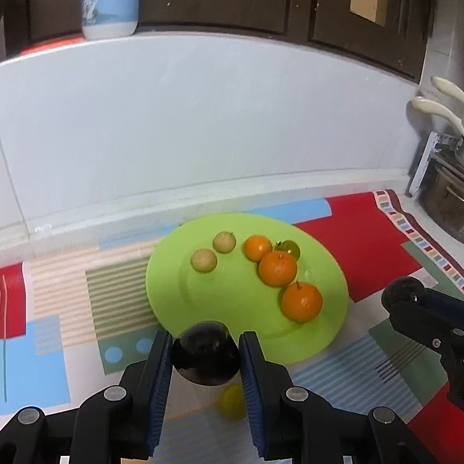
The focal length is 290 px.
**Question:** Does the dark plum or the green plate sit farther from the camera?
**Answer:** green plate

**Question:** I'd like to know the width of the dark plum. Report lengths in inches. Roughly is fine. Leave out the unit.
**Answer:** 1

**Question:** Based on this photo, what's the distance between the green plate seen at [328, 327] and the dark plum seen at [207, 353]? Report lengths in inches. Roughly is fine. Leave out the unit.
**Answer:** 8

